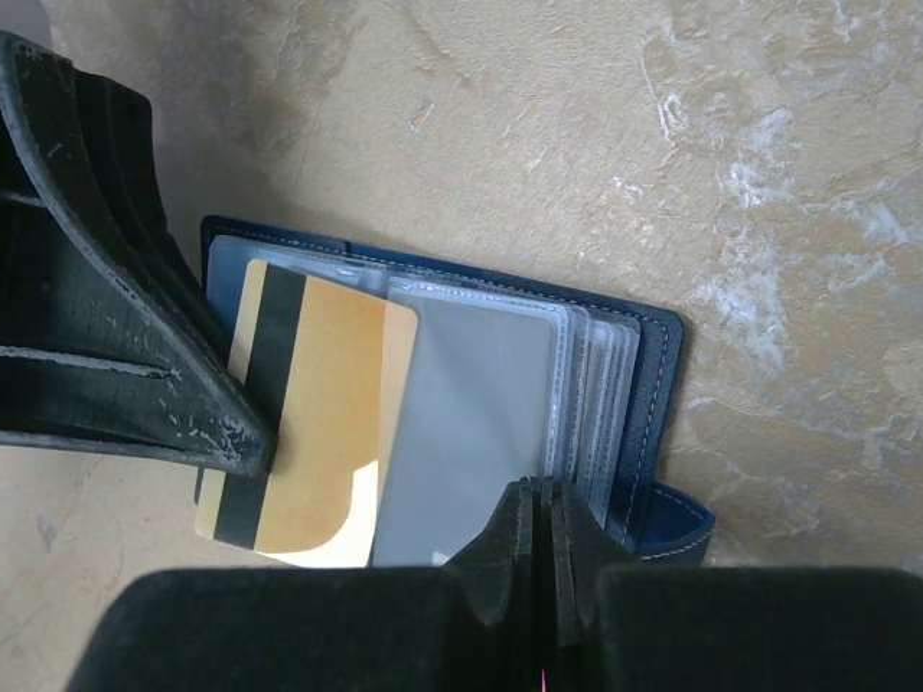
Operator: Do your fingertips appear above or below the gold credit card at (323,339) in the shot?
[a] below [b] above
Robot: [a] below
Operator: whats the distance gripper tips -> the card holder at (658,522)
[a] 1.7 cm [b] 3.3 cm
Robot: [b] 3.3 cm
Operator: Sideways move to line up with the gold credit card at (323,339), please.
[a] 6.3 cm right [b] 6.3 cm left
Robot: [b] 6.3 cm left
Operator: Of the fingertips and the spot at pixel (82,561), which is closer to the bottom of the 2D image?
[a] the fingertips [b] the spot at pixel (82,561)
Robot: [b] the spot at pixel (82,561)
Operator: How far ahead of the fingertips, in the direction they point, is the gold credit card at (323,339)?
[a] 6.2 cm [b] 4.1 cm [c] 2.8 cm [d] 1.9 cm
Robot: [b] 4.1 cm
